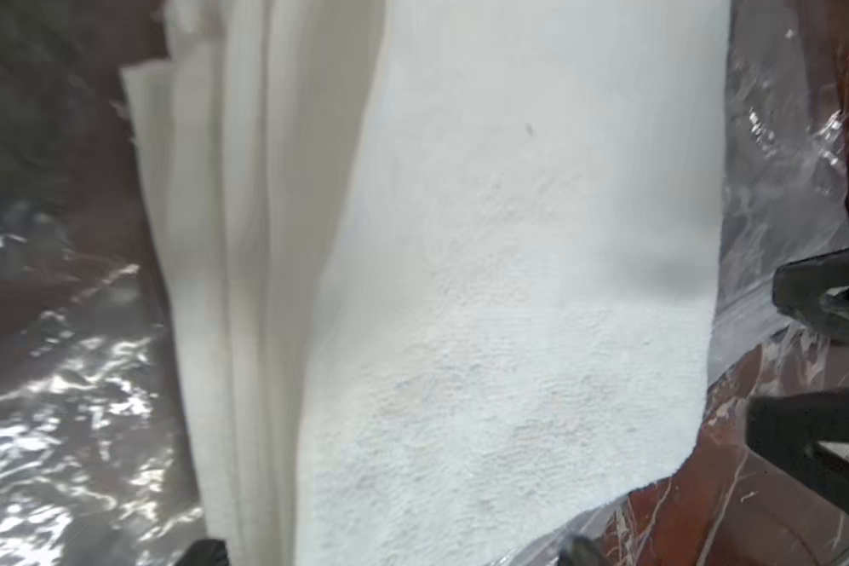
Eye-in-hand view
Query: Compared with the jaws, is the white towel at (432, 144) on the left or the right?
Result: Pretty sure it's right.
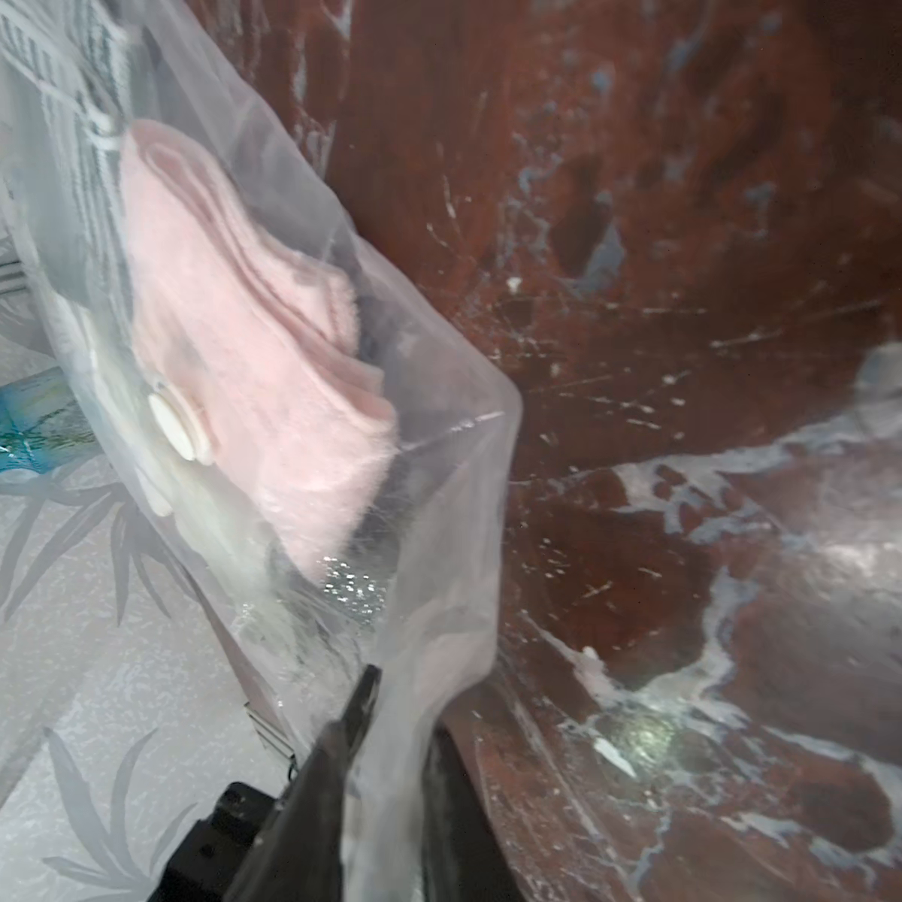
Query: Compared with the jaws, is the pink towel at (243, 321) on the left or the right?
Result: Pretty sure it's left.
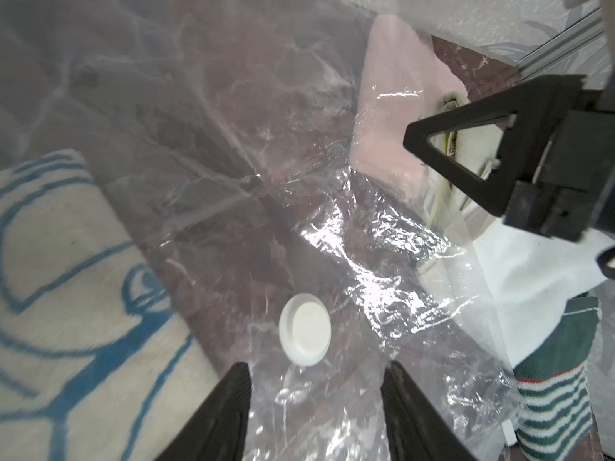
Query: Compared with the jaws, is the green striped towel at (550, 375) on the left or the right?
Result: Pretty sure it's right.
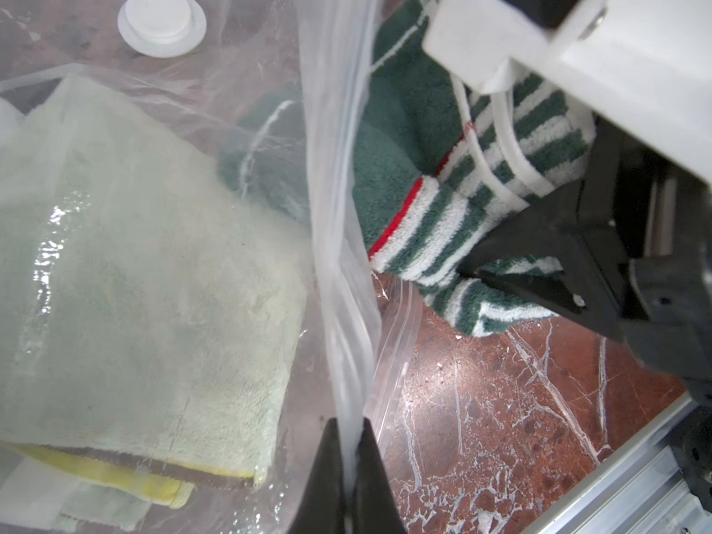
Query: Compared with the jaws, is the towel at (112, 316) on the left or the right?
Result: Pretty sure it's left.
